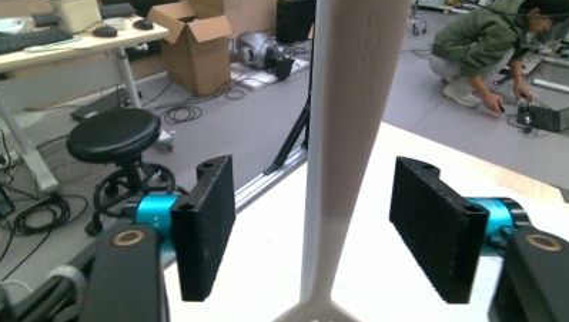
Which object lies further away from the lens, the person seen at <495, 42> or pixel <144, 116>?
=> the person seen at <495, 42>
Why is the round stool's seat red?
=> The round stool's seat is black, not red.
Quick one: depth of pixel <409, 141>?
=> 2.4 ft
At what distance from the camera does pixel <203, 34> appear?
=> 6.4 ft
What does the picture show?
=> A robot gripper's two black jaws are open on either side of a pale upright object over a white surface, in a cluttered workspace with a desk, a stool, a box, cables and a crouching person.
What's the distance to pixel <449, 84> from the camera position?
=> 7.8 ft
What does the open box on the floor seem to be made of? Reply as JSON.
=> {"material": "cardboard"}
